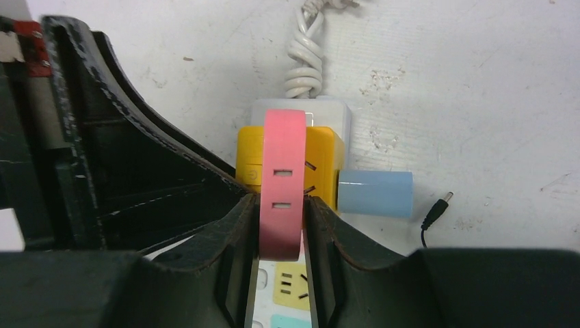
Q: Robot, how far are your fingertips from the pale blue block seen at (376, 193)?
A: About 5.8 cm
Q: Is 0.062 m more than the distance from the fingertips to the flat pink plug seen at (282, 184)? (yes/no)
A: Yes
